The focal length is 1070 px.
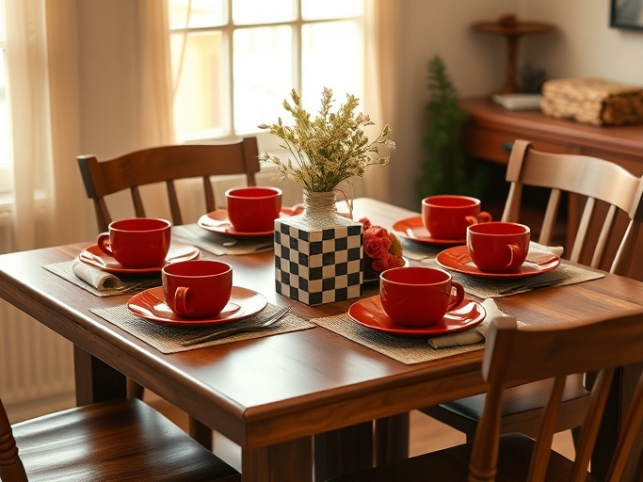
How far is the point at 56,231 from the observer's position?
10.6 feet

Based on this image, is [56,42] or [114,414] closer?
[114,414]

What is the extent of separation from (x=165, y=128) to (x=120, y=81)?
0.20 meters

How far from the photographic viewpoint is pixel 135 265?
2.09 meters

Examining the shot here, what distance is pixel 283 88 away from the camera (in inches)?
149

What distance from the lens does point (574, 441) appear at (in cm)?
235

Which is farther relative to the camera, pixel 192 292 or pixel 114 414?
pixel 114 414

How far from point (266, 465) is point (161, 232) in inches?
25.1

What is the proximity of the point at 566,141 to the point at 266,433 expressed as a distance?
2398 mm

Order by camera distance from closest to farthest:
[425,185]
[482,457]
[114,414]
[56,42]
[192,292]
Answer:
[482,457] → [192,292] → [114,414] → [56,42] → [425,185]

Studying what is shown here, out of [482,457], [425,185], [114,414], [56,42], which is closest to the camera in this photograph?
[482,457]

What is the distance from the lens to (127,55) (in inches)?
131

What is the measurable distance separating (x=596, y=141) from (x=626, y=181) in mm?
1182

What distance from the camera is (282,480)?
5.39 ft

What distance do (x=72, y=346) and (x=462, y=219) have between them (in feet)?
5.08

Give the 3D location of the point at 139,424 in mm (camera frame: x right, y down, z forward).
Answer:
(-365, 368, 2159)

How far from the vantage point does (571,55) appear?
13.6 ft

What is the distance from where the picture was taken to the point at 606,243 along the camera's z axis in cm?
239

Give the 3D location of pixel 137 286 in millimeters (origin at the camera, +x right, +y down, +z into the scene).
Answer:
(-349, 87, 2041)

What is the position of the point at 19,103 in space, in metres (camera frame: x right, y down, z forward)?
(-0.88, -0.40, 3.11)

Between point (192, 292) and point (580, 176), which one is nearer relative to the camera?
point (192, 292)

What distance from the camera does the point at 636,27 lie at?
151 inches

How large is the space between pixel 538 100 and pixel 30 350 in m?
2.03
